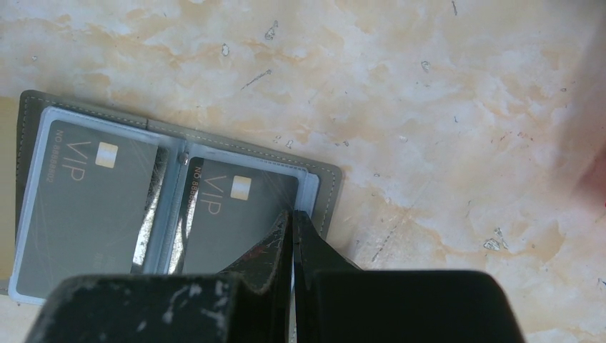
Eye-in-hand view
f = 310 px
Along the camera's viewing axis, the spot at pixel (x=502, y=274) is 6.1 inches out.
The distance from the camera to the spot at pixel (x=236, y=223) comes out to 5.9 inches.
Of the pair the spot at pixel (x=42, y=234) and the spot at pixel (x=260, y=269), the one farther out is the spot at pixel (x=42, y=234).
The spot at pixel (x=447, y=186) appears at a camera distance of 6.1 inches.
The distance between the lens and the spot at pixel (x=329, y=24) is 6.1 inches.
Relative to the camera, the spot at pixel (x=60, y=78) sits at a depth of 6.4 inches.
